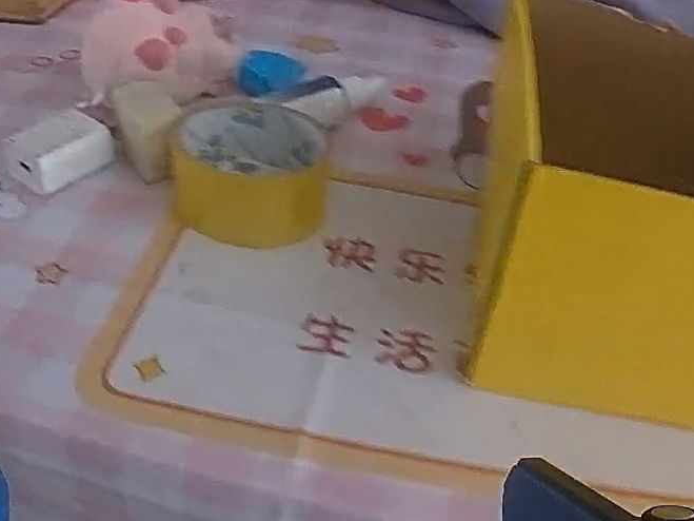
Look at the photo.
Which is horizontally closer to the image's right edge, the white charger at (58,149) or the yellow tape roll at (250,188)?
The yellow tape roll.

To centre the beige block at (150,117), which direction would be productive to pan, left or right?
Left.

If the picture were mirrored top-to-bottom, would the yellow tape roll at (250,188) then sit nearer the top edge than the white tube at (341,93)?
Yes.

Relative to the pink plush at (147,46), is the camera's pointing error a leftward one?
No.

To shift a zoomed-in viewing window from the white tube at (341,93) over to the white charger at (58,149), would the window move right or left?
Left.

